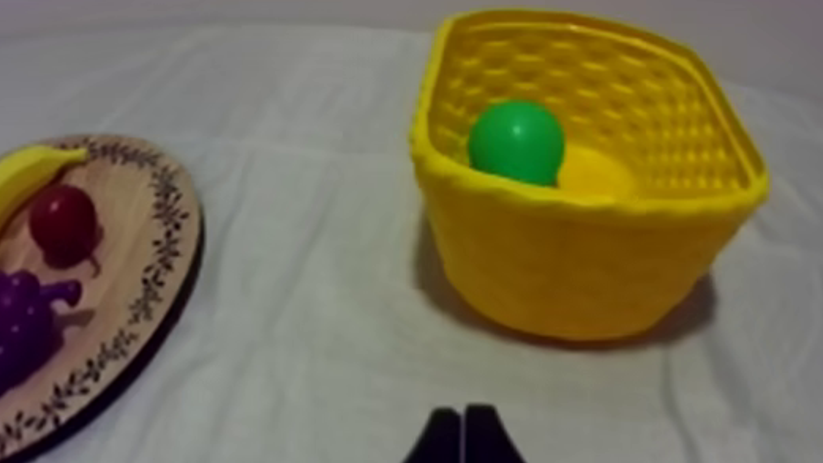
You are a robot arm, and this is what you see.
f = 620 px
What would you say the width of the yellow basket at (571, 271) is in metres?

Approx. 0.164 metres.

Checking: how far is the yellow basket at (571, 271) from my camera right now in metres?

Approx. 0.287 metres.

